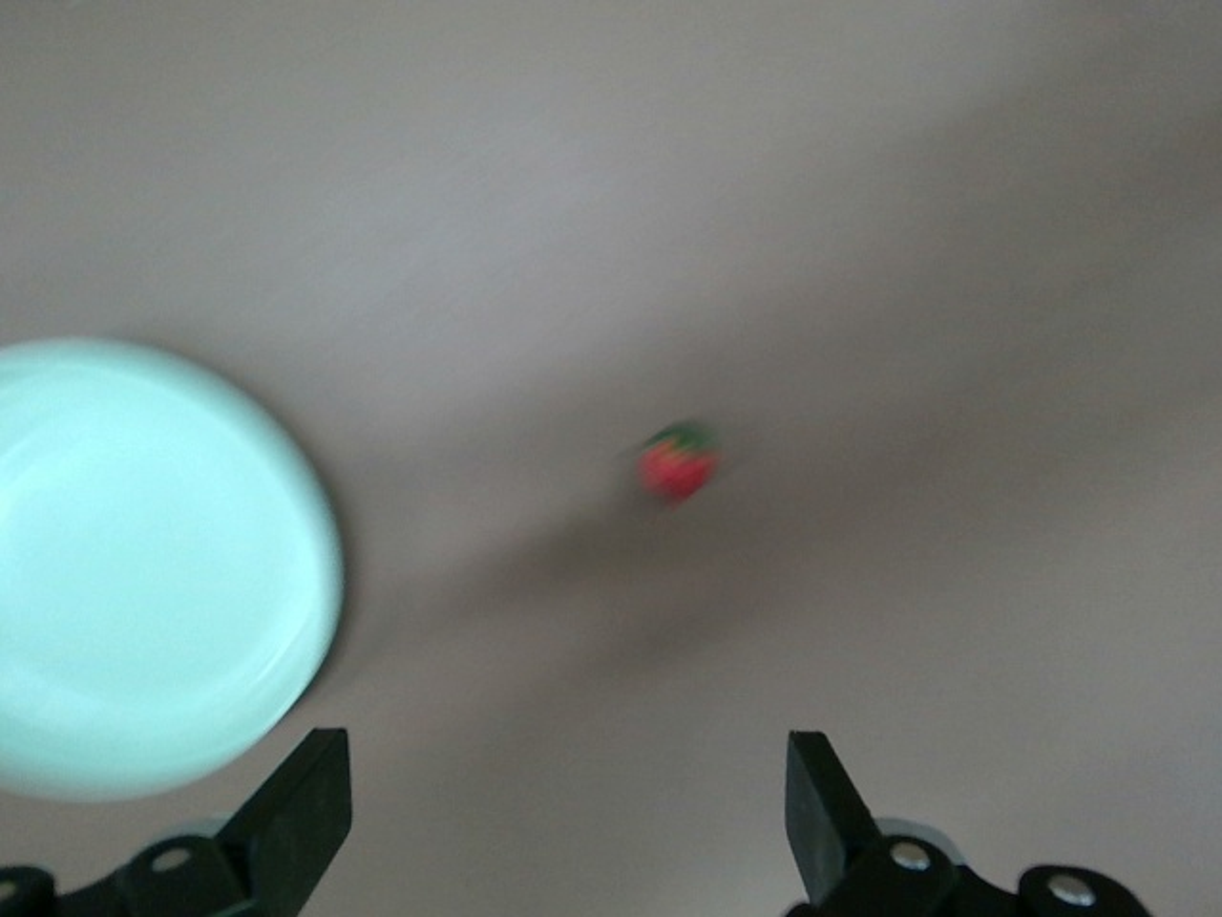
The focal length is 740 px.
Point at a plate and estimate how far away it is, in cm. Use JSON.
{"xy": [172, 577], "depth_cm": 34.1}
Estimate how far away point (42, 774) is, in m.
0.341
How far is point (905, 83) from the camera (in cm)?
33.7
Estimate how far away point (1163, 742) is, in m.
0.420
